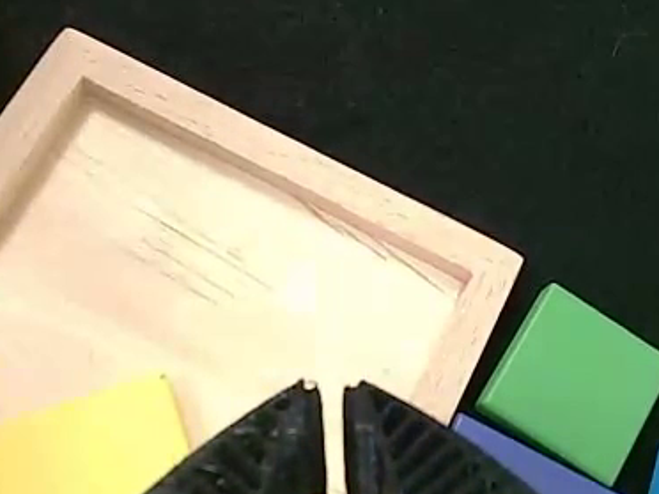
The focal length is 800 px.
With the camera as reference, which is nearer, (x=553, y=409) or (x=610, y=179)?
(x=553, y=409)

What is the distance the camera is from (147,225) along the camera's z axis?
0.628ft

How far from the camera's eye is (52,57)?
0.200 meters

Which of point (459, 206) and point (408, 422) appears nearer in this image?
point (408, 422)

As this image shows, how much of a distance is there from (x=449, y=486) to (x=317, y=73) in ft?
0.431

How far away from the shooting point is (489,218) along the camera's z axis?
0.662 feet

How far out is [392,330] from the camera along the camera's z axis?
0.618 feet

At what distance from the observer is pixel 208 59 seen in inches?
8.17

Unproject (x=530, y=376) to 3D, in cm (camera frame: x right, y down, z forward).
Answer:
(4.6, 3.0, 18.2)

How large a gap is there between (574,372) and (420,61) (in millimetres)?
90

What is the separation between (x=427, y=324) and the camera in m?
0.189

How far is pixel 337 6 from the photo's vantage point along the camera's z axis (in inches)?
8.51

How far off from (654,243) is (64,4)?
0.525 feet

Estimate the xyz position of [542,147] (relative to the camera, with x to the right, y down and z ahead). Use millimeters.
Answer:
(56, -26, 209)

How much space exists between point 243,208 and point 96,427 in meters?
0.060

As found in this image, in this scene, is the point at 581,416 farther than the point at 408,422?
Yes

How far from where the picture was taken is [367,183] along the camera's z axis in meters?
0.196

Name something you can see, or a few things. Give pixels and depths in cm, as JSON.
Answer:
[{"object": "yellow triangle", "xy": [31, 480], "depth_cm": 16.9}]
